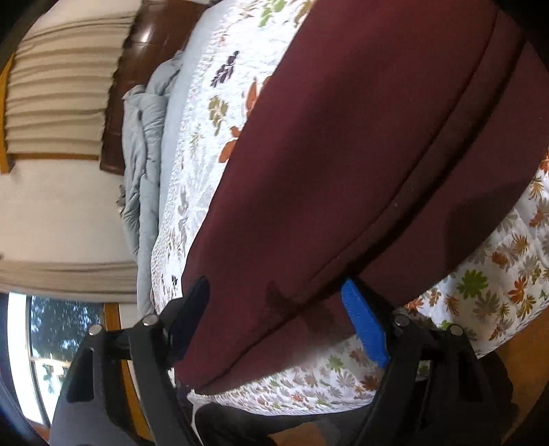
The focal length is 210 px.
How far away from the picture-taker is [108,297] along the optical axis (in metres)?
1.287

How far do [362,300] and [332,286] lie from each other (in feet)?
0.087

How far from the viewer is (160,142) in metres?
1.011

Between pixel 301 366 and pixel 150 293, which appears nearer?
pixel 301 366

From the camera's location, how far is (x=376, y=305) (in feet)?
0.255

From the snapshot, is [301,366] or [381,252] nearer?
[381,252]

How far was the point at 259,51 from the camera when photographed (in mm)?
181

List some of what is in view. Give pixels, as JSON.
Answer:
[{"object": "pants", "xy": [343, 165]}]

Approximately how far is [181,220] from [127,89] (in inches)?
65.41

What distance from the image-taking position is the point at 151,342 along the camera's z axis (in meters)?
0.056

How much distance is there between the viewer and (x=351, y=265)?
9.5 centimetres

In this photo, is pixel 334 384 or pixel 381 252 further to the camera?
pixel 334 384

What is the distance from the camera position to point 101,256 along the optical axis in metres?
1.536

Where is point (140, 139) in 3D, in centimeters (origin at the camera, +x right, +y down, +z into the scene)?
(-77.5, -49.5, 96.1)

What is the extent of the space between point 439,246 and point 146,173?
1232mm

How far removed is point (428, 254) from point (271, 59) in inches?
8.34

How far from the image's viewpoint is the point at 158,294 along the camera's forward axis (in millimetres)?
903

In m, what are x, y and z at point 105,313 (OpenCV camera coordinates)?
(-1.481, 0.769, 1.269)
